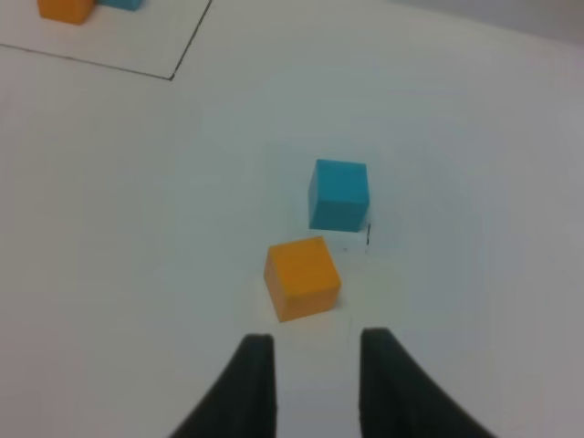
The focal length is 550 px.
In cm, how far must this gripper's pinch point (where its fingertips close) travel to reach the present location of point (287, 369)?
25.6

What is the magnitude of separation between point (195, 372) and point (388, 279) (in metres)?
0.160

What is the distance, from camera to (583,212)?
49.9 cm

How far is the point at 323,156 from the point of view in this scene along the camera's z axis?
0.495 metres

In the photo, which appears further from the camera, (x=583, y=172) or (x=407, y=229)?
(x=583, y=172)

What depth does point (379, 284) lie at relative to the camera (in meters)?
0.418

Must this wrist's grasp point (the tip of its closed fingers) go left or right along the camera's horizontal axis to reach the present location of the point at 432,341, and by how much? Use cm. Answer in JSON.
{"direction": "right", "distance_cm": 9.7}

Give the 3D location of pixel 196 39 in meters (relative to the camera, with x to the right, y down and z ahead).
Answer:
(-0.098, -0.193, 0.583)

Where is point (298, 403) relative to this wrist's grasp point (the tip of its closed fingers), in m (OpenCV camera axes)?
(0.001, 0.085, 0.234)

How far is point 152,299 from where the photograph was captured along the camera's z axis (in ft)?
1.265

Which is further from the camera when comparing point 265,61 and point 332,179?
point 265,61

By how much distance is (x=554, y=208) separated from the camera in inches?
19.54

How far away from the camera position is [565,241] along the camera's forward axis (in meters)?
0.474

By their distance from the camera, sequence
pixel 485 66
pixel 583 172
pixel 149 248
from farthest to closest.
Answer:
pixel 485 66 → pixel 583 172 → pixel 149 248

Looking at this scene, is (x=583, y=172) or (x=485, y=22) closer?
(x=583, y=172)

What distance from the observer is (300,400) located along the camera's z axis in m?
0.355

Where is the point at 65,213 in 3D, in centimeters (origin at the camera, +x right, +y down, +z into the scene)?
(-17.2, -0.7, 42.4)

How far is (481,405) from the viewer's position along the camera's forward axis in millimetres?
371

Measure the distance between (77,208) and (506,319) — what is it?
338 mm

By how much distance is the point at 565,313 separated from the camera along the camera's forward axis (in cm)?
42.8

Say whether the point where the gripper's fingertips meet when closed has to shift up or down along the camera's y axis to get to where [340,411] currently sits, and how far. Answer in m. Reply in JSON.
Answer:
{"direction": "down", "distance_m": 0.090}

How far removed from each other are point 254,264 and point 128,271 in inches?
3.58

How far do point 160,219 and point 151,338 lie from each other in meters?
0.101

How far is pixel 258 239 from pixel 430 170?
18.0 centimetres

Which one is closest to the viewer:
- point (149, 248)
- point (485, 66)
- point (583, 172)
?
point (149, 248)

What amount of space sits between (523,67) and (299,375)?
1.505ft

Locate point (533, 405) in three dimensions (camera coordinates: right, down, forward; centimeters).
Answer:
(4.7, 3.5, 10.7)
